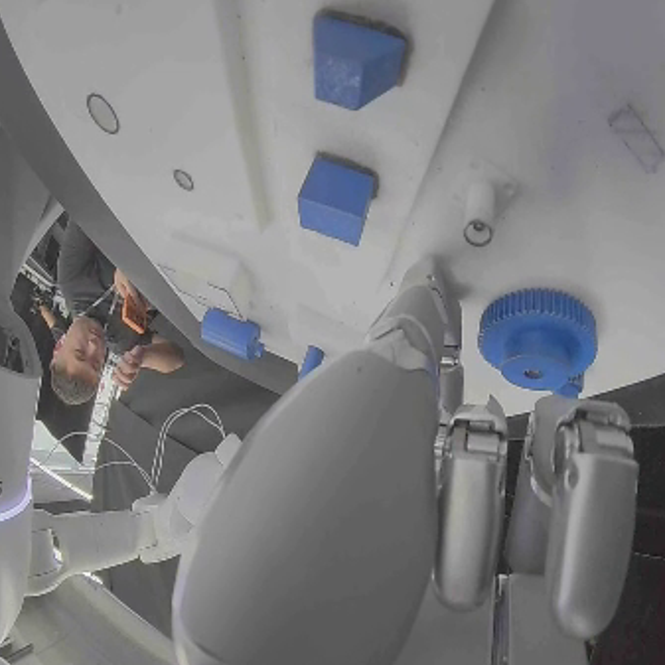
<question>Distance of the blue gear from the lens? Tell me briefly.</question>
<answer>About 9.5 centimeters from the camera.</answer>
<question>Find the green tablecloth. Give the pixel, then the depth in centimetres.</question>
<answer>This photo doesn't show any green tablecloth.</answer>
